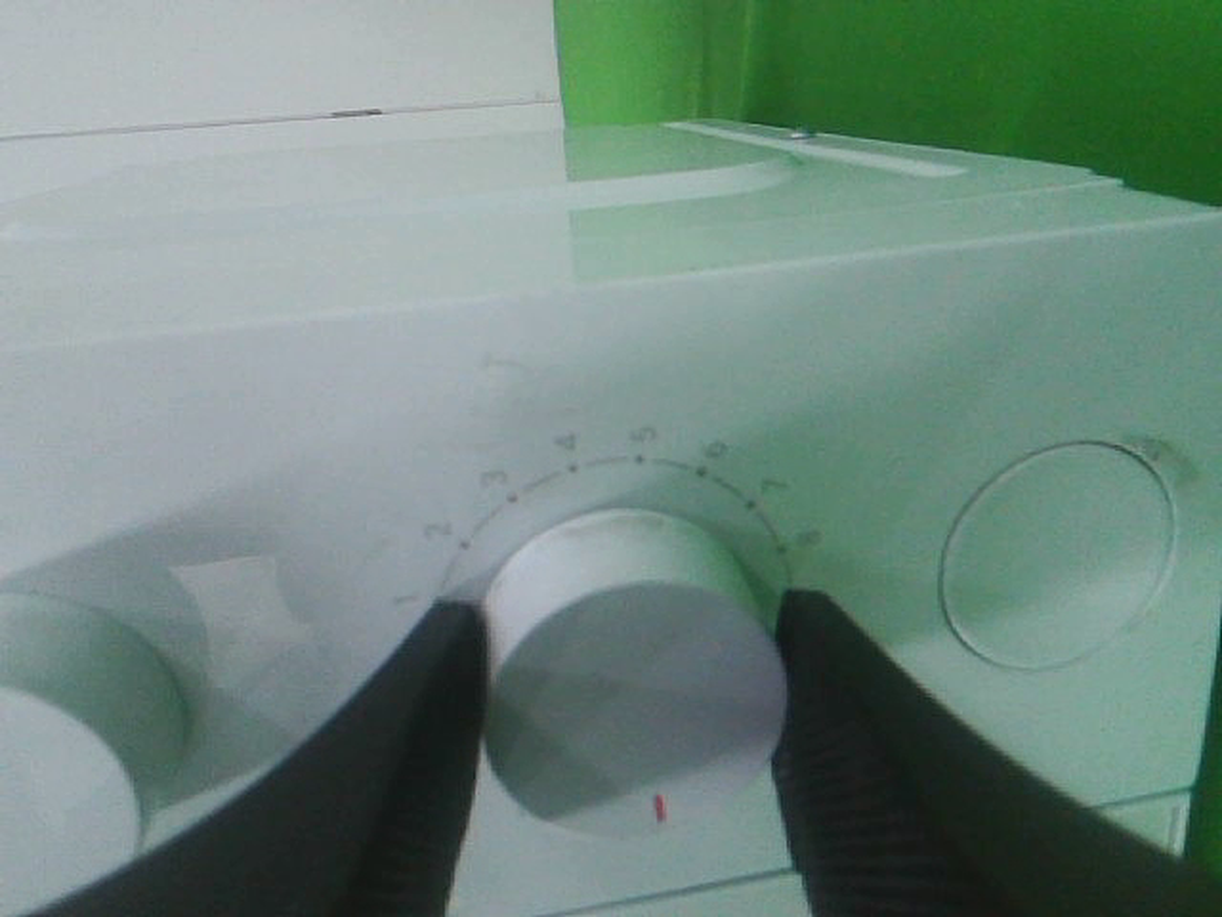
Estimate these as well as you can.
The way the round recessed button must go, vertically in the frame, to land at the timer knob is down.
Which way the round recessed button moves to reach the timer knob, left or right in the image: left.
